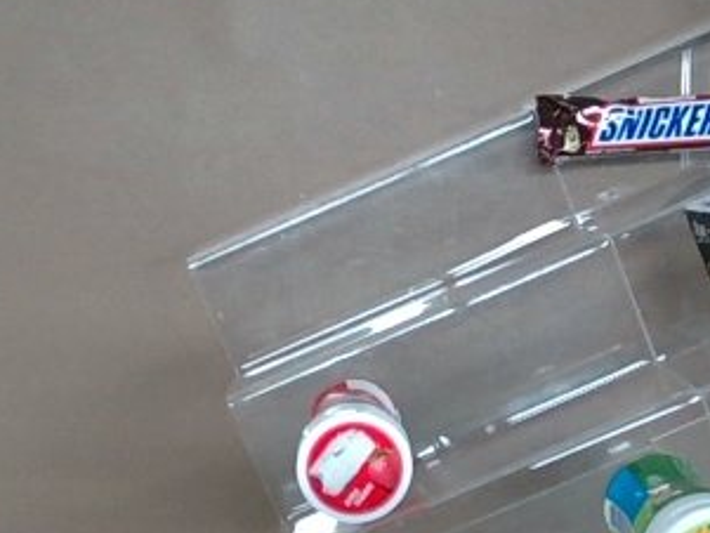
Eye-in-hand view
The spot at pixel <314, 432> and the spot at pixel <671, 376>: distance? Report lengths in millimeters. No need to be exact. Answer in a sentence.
The actual distance between the spot at pixel <314, 432> and the spot at pixel <671, 376> is close to 263 mm.

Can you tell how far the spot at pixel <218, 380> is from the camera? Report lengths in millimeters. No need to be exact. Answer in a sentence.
The estimated depth of the spot at pixel <218, 380> from the camera is 576 mm.

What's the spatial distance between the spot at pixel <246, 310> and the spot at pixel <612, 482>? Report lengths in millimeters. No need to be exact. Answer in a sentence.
The vector from the spot at pixel <246, 310> to the spot at pixel <612, 482> has a length of 247 mm.

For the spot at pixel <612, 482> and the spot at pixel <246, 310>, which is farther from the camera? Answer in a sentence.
Comparing the spot at pixel <612, 482> with the spot at pixel <246, 310>, the object at greater depth is the spot at pixel <246, 310>.

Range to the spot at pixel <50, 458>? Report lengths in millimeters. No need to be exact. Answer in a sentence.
The spot at pixel <50, 458> is at a depth of 579 mm.

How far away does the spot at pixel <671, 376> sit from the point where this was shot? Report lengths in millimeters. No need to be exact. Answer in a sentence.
The distance between the lens and the spot at pixel <671, 376> is 553 mm.

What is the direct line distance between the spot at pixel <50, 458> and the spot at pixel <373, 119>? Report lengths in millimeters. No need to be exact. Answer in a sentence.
The distance from the spot at pixel <50, 458> to the spot at pixel <373, 119> is 288 mm.

